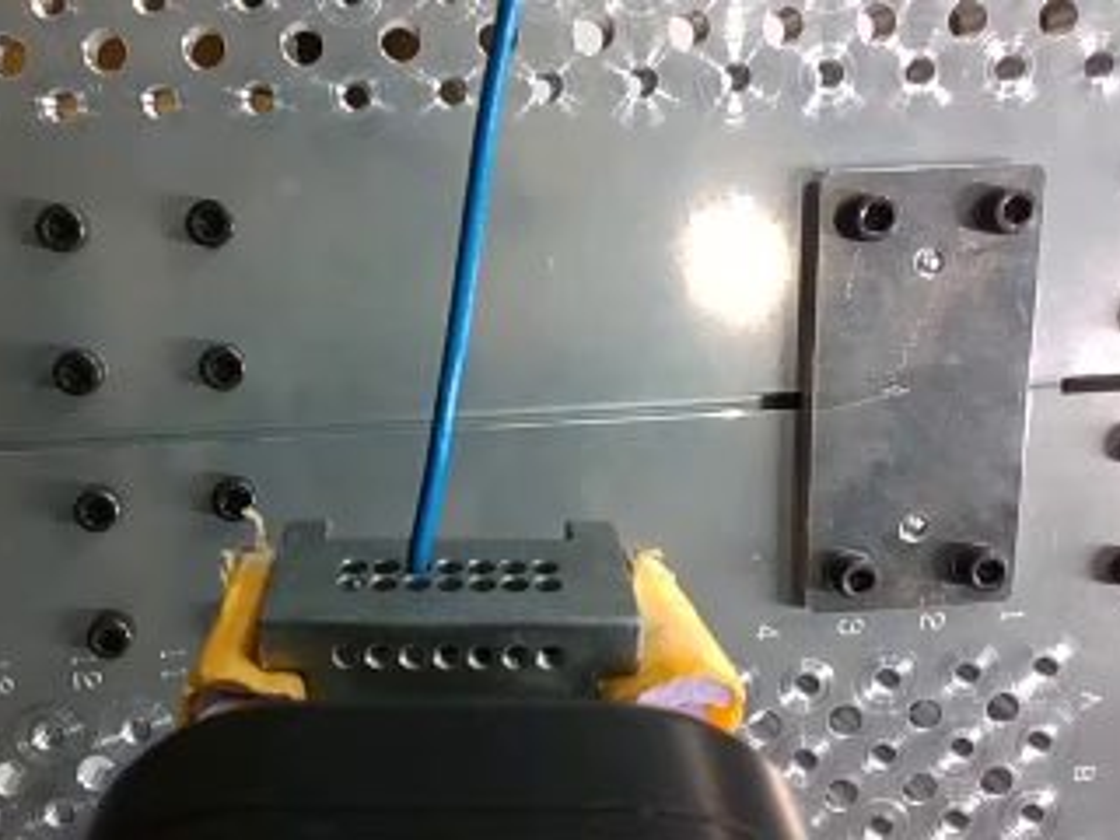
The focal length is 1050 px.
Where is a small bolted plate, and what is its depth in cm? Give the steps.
Position in the image: (922, 390)
Edges: (905, 607), (924, 166)
Apparent span = sqrt((924 - 905)**2 + (607 - 166)**2) = 441 px
Physical span ~ 9.9 cm
Distance = focal length * physical span / apparent span = 1050 * 9.9 / 441 = 23.6 cm
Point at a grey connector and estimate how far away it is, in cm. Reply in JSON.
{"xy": [456, 614], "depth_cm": 11.2}
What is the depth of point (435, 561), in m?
0.122
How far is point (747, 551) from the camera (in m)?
0.247
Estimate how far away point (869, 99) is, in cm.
22.6
